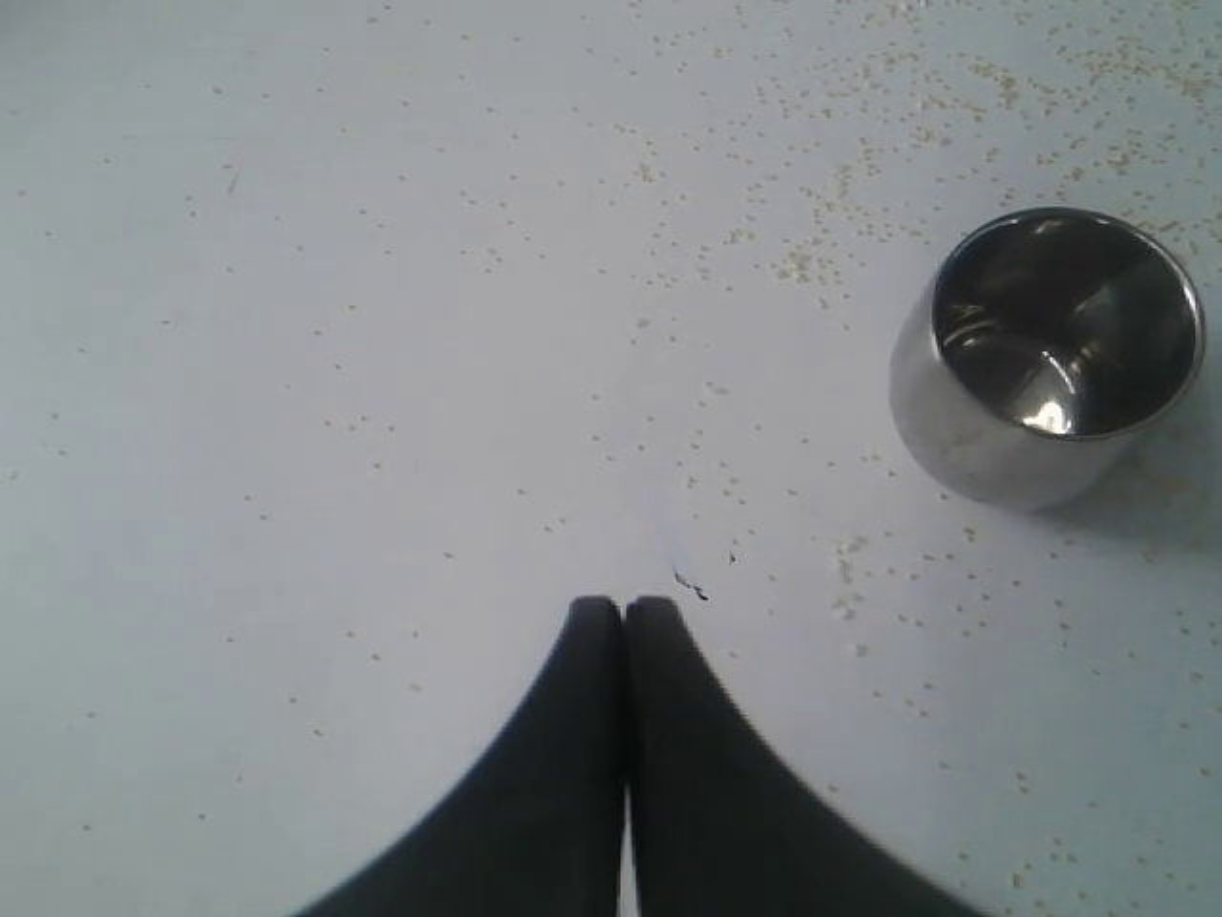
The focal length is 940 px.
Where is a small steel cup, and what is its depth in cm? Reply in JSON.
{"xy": [1054, 339], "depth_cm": 30.1}
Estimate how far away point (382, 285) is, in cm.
36.7
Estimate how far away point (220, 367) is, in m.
0.362
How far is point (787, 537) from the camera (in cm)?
31.2
